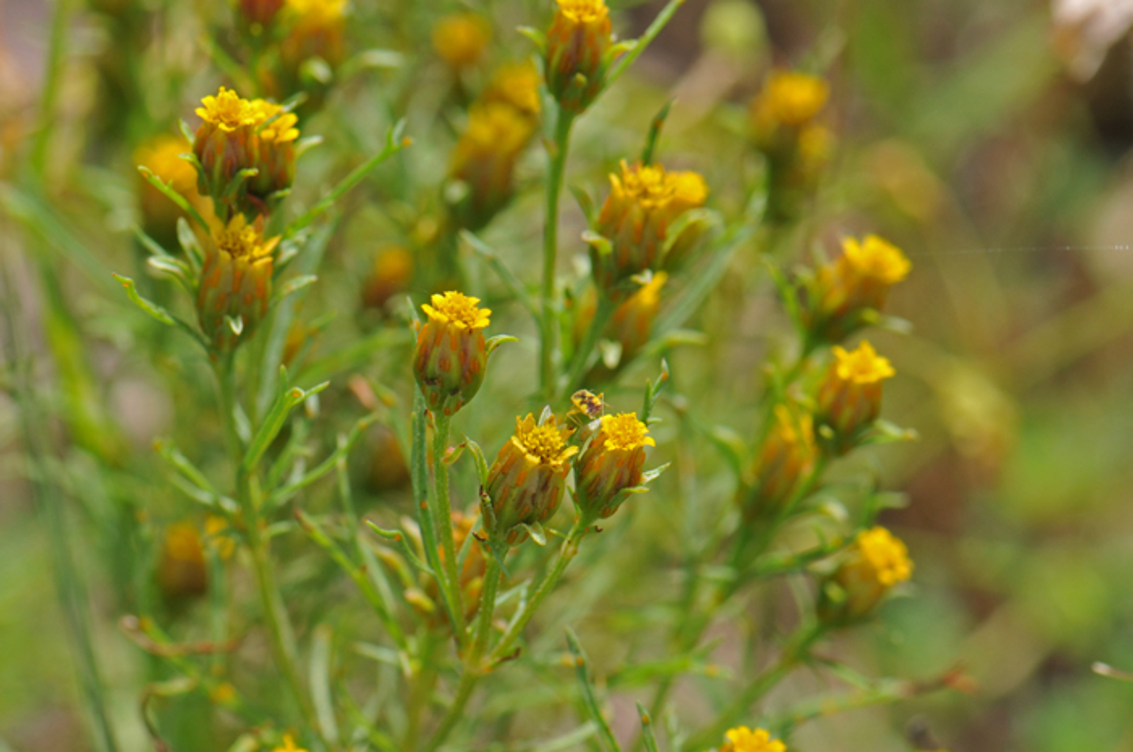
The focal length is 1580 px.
How far does the camera sit from the flower cluster at (494,144)? Use mm. No need to be exact. Use a full sentence.

The flower cluster at (494,144) lies at roughly 185 mm from the camera.

How far does the camera sit from point (547,460)? Use mm. No need to be exact. Use a full sentence.

Point (547,460) lies at roughly 135 mm from the camera.

How far does the camera sit from the plant stalk at (552,253)? Use mm. No need to be exact. Use a full sentence.

The plant stalk at (552,253) lies at roughly 159 mm from the camera.

How far does the camera sit from the green stem at (259,544)? Use mm. No need to be exact. Use a full sentence.

The green stem at (259,544) lies at roughly 157 mm from the camera.

How far does the camera sit from point (790,186)? Use mm. No need to be exact. Use a full sentence.

Point (790,186) lies at roughly 208 mm from the camera.

How far does the camera sit from point (756,549)? Use mm. No need to be exact. Use a full sentence.

Point (756,549) lies at roughly 175 mm from the camera.

How far would I have to move to get from the flower cluster at (494,144) to the green stem at (259,544) in a straight line? Use mm. No need to be exact. Use a full sentence.

The flower cluster at (494,144) and the green stem at (259,544) sit about 56 mm from each other.

Q: distance between point (547,460) and the plant stalk at (552,253)? Use mm. No need to be exact. Use a full sentence.

The actual distance between point (547,460) and the plant stalk at (552,253) is close to 30 mm.

